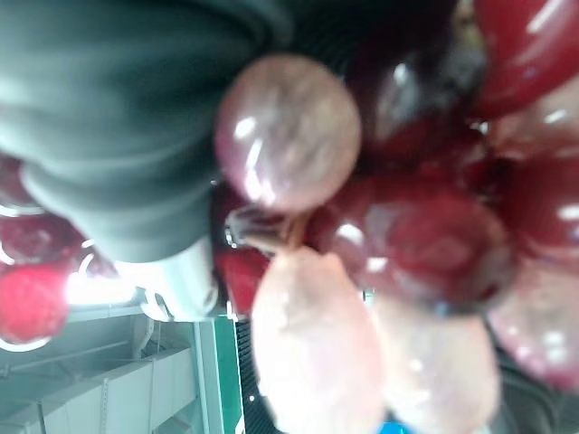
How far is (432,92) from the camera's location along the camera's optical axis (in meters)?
0.056

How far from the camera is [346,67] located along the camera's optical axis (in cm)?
6.5

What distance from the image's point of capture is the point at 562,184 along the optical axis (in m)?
0.055

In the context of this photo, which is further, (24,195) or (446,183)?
(24,195)

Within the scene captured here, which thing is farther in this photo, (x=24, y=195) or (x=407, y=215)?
(x=24, y=195)

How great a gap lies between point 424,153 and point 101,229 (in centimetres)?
7.6

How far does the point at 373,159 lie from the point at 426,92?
0.052ft

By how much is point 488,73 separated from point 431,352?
0.198 ft

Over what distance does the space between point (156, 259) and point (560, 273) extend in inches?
3.67

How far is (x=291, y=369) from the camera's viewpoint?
0.068 meters

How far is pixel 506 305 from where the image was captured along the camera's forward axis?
0.207 feet

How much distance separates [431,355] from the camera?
6.8 centimetres

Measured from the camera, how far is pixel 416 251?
0.196ft

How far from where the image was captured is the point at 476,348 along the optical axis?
6.9 centimetres

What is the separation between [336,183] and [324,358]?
3.9 cm

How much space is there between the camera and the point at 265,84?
53 millimetres

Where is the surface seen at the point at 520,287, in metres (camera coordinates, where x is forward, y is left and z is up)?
(0.063, -0.054, -0.013)

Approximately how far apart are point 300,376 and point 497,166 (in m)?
0.065

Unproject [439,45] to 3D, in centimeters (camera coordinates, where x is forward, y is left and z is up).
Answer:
(5.3, -3.0, 3.4)

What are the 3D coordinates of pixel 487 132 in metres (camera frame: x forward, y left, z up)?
(0.062, -0.046, 0.021)
